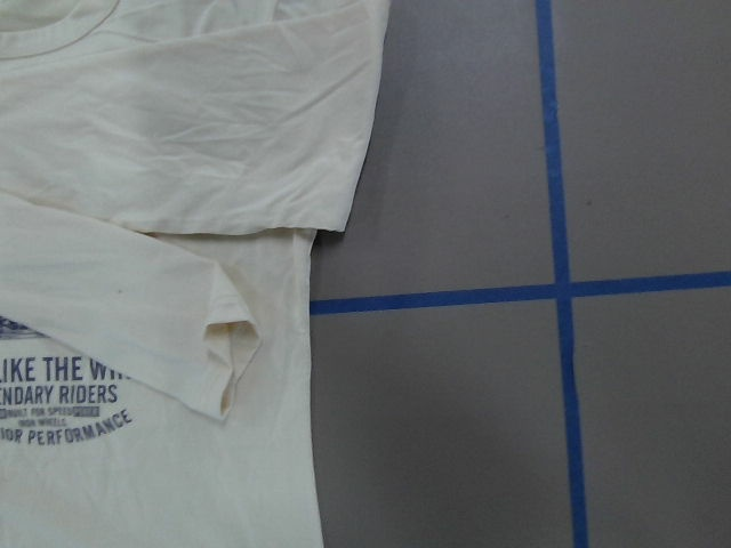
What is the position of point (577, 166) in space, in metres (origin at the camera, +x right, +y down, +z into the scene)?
(0.139, -0.070, 0.349)

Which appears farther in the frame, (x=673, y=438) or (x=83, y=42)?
(x=83, y=42)

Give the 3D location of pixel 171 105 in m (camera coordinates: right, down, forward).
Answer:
(-0.135, -0.115, 0.365)

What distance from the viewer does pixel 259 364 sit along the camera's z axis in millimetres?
364

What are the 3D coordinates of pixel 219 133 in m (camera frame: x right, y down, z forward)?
(-0.101, -0.096, 0.362)

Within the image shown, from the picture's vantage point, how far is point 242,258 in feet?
1.20

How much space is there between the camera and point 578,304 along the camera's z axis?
0.35 meters

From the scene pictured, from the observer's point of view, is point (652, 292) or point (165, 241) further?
point (165, 241)

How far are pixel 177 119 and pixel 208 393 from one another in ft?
0.63

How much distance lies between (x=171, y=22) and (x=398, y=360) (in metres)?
0.28

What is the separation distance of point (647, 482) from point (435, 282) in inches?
7.54

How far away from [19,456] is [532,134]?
424mm

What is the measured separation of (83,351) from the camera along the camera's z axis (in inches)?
14.76

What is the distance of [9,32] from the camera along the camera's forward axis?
377 mm

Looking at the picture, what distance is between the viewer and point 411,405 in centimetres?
35.9

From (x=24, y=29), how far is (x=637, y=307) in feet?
1.54

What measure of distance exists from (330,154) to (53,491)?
30.9cm

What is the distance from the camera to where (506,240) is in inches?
13.91

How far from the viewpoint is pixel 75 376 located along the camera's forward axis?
375 millimetres

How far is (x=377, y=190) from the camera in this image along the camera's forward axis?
1.179 feet
